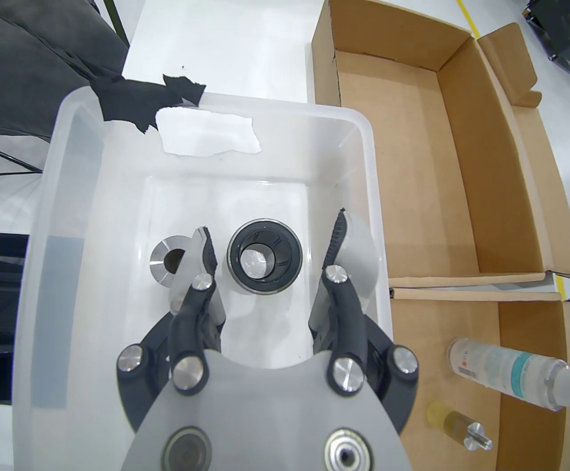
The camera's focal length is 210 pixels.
Query: At what distance from the camera does the silver bushing at (161,260) appear? Tell me briefly.
Result: Measured from the camera, the silver bushing at (161,260) is 6.0 inches away.
Query: Is pixel (358,222) less than 2 inches away from where the picture was taken? (Y/N)
Result: N
Query: Relative to the camera, is pixel (302,14) farther off than pixel (83,414)? (Y/N)
Result: Y
Query: What's the z-distance of pixel (193,312) from the camera? Tell me briefly.
Result: The range from the camera to pixel (193,312) is 3.0 inches.
